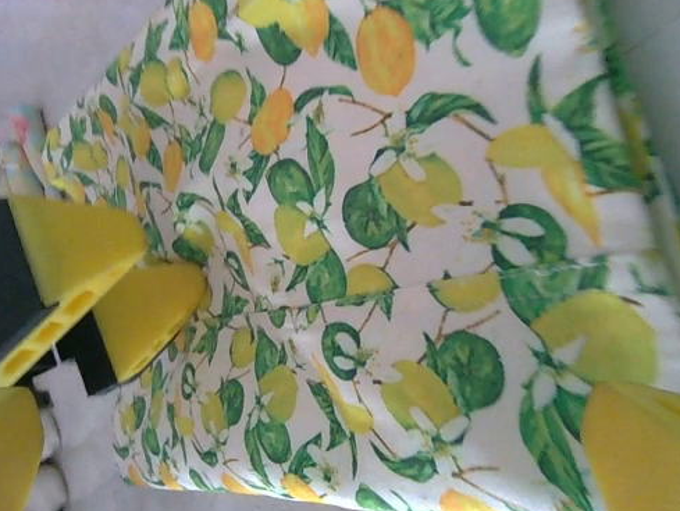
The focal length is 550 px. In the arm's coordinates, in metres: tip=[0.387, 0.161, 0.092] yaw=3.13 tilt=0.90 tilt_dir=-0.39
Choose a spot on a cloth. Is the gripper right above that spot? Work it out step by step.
Cloth: at (419, 192)
Where the gripper would land: (499, 324)
Error right in the picture ≈ -0.025 m
Error up in the picture ≈ 0.030 m
Picture right, in the arm's axes = (cos(yaw), sin(yaw)) = (cos(3.13), sin(3.13)) = (-1.000, 0.012)
Picture up, in the arm's axes = (-sin(yaw), cos(yaw)) = (-0.012, -1.000)
Move = error right · picture right + error up · picture up = -0.025 · (-1.000, 0.012) + 0.030 · (-0.012, -1.000) = (0.025, -0.030) m
Target = tip + move = (0.387, 0.161) + (0.025, -0.030) = (0.412, 0.131) m
Length of the move = √(0.025² + (-0.030)²) = 0.039 m
Lined up (within 0.02 m)? 0.039 ≥ 0.02, so no
